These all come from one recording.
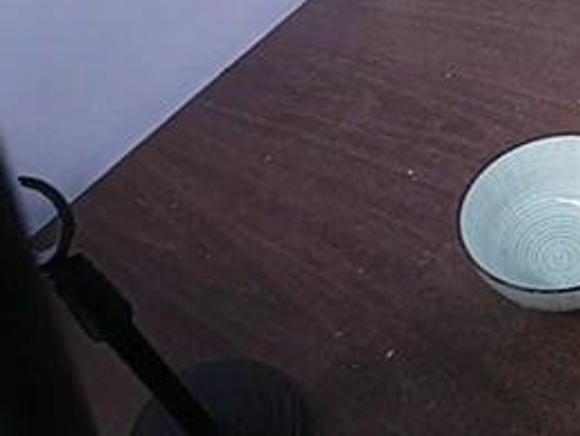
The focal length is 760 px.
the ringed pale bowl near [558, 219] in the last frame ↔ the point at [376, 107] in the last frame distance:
222 millimeters
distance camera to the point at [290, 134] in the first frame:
628 millimeters
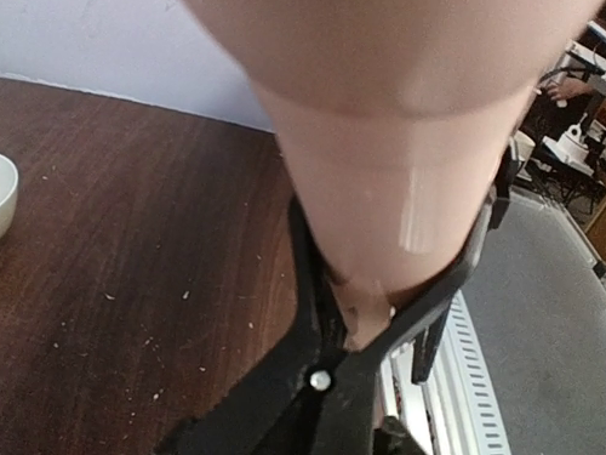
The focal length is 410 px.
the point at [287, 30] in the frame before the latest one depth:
753 millimeters
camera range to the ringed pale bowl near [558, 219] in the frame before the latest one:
429 millimeters
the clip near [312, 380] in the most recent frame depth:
90 millimeters
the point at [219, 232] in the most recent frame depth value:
431 millimeters
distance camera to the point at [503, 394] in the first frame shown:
393 millimeters
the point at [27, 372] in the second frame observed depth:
243 millimeters
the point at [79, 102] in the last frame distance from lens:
559 millimeters
